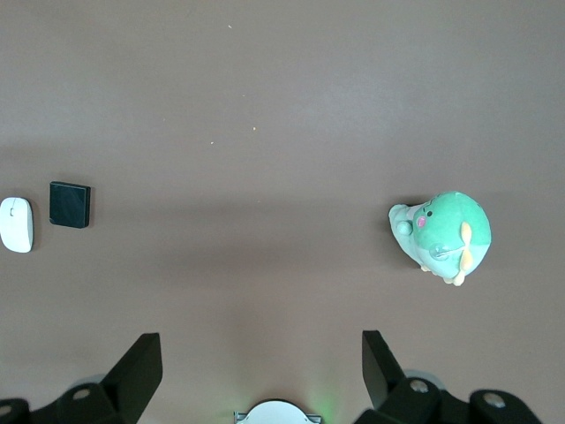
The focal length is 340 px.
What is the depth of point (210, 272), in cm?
68.1
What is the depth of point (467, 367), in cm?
68.0
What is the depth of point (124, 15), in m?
0.60
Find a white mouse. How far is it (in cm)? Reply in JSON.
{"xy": [16, 220], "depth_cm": 66.4}
